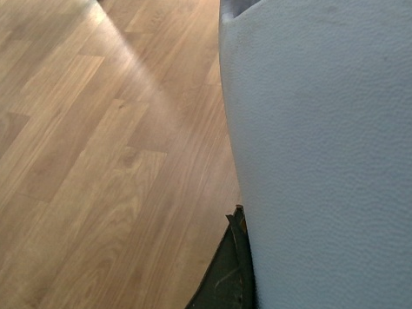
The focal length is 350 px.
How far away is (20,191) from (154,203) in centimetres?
37.8

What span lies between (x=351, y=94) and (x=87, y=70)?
1.089 metres

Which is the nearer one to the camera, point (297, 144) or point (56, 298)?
point (297, 144)

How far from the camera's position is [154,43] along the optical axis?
3.370ft

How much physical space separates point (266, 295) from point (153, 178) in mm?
693

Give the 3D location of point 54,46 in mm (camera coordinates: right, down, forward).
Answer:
(-512, -366, 1182)

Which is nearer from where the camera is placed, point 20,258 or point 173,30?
point 20,258

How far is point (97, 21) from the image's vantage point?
1.192m

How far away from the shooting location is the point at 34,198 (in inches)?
33.02

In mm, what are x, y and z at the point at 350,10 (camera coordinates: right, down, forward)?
(27, -27, 61)

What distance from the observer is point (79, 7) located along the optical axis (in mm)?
1282

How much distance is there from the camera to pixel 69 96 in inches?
39.67

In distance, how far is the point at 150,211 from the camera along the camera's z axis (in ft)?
2.333

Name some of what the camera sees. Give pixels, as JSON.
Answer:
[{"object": "pale blue-white slide sandal", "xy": [364, 147]}]

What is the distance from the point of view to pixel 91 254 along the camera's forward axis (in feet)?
2.301

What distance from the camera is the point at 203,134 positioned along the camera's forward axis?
0.778 metres

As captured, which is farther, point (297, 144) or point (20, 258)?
point (20, 258)

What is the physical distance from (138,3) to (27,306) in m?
0.958
